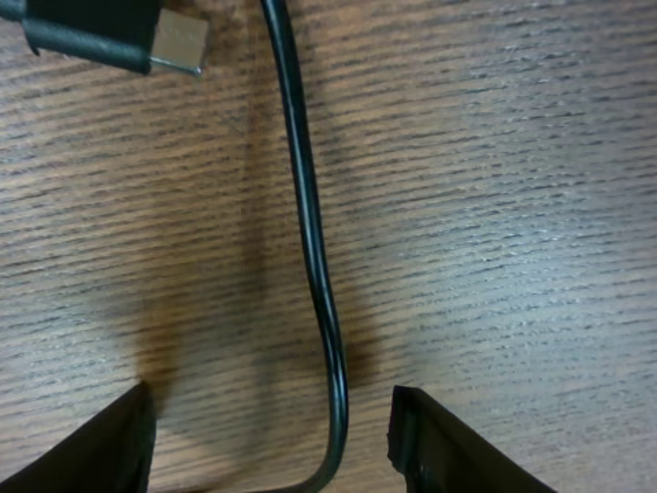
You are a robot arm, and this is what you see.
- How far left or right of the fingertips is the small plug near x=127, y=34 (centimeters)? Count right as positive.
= -2
